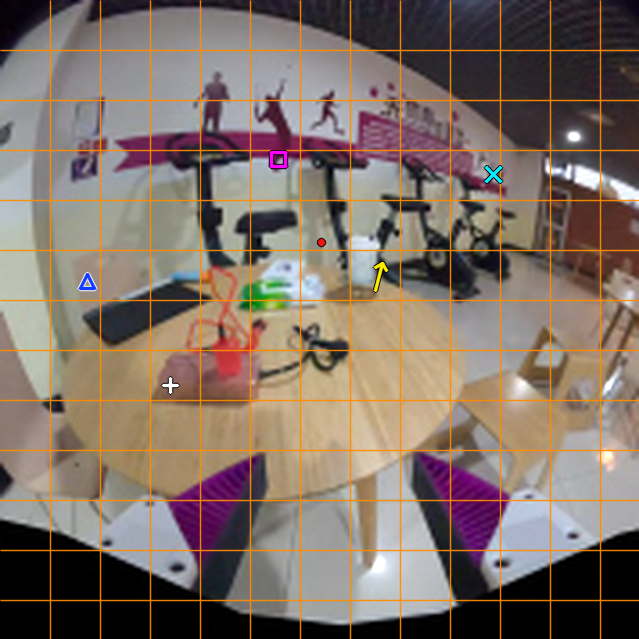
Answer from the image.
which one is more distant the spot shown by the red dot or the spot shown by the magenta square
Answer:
The spot shown by the red dot
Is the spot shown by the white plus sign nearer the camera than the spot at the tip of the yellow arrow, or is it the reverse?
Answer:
The spot shown by the white plus sign
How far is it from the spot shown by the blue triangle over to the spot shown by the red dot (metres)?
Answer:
2.19 m
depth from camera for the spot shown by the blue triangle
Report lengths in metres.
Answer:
1.18 m
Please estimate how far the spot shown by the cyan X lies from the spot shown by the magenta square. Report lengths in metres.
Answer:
4.81 m
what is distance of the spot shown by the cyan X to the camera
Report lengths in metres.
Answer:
4.98 m
